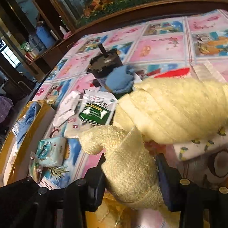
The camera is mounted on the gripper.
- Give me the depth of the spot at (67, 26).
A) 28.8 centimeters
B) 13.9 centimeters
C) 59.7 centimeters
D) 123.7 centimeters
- D) 123.7 centimeters
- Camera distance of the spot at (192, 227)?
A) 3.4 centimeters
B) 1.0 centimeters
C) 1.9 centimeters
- A) 3.4 centimeters
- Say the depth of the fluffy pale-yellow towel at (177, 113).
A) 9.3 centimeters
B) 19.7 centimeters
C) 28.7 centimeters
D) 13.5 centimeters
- A) 9.3 centimeters
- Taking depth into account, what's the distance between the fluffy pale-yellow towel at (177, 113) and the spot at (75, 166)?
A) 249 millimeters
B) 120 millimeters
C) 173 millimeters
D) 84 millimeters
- C) 173 millimeters
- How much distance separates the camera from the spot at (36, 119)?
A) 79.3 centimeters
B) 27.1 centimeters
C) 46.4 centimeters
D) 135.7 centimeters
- B) 27.1 centimeters
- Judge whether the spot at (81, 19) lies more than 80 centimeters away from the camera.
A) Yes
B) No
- A) Yes
